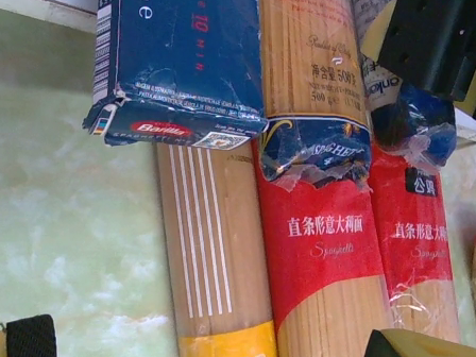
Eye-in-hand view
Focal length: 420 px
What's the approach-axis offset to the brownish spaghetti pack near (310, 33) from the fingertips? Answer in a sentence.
Along the tool axis, the brownish spaghetti pack near (310, 33) sits beyond the tool tip by 16.9 cm.
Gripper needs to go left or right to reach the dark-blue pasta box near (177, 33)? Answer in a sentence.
The dark-blue pasta box near (177, 33) lies to the gripper's left.
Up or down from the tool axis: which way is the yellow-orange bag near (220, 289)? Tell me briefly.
Shift down.
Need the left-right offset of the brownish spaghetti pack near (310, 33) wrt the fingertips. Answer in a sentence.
The sideways correction needed to align the end effector with the brownish spaghetti pack near (310, 33) is 5.3 cm to the right.
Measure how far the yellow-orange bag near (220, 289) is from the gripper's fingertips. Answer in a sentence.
The straight-line distance between the gripper tips and the yellow-orange bag near (220, 289) is 14.6 cm.
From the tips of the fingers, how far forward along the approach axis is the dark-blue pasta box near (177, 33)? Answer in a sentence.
The approach depth from the fingertips to the dark-blue pasta box near (177, 33) is about 10.4 cm.
